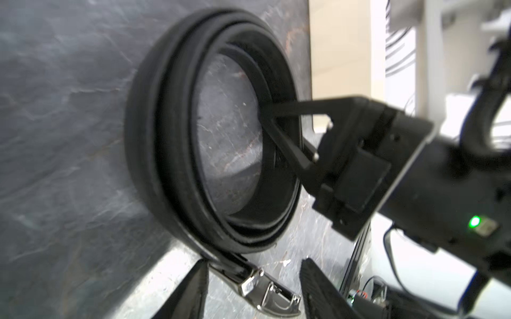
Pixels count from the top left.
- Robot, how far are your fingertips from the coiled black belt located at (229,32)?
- Straight-line range from the fingertips to the coiled black belt located at (229,32): 11.4 centimeters.
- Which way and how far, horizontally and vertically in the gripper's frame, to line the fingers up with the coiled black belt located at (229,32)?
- To line the gripper up with the coiled black belt located at (229,32) in its own frame, it should move 1.3 centimeters left and 10.2 centimeters up.
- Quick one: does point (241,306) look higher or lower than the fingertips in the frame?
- Point (241,306) is lower in the frame.
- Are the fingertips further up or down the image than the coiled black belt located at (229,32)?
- In the image, the fingertips appear further down.
